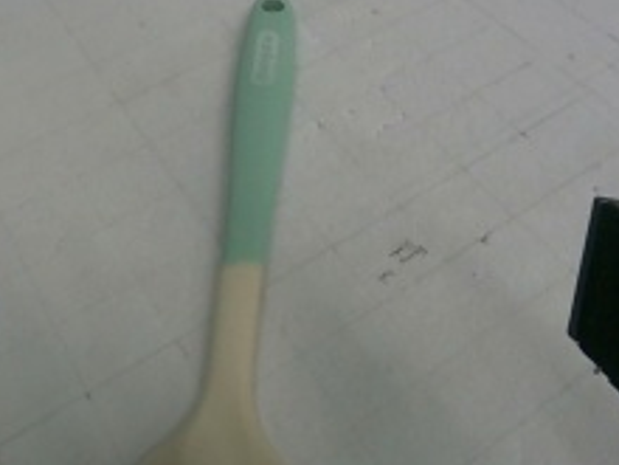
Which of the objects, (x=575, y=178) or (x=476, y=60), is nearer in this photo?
(x=575, y=178)

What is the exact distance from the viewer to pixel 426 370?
0.500ft

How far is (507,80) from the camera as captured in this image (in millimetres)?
204

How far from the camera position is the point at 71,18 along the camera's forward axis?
0.676ft

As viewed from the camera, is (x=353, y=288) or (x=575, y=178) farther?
(x=575, y=178)

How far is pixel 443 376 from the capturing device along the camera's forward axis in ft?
0.499

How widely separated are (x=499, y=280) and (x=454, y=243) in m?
0.014

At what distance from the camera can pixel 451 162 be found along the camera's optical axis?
0.185m

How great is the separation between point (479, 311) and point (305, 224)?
4.9 cm

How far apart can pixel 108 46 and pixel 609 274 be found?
16.8 centimetres

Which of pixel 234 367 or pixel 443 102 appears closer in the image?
pixel 234 367

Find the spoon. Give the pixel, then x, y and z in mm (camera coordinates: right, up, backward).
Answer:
(246,325), at (-16, -23, -152)

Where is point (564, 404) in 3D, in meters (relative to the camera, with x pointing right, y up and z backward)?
(0.057, -0.039, -0.152)

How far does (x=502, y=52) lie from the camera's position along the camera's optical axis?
21.1 centimetres

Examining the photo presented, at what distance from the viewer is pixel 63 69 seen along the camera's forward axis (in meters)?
0.193

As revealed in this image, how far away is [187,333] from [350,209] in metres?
0.057

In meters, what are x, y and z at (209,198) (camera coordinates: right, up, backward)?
(-0.029, 0.010, -0.171)

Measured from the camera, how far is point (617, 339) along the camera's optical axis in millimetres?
91
